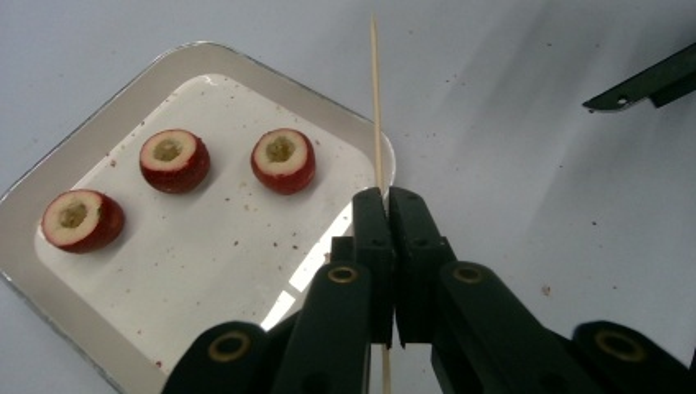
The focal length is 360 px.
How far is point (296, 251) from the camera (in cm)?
16.5
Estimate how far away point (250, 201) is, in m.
0.18
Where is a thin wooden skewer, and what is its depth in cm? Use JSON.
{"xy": [373, 20], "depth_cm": 22.4}
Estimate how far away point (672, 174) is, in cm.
17.7
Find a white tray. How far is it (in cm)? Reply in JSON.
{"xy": [214, 258], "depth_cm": 16.5}
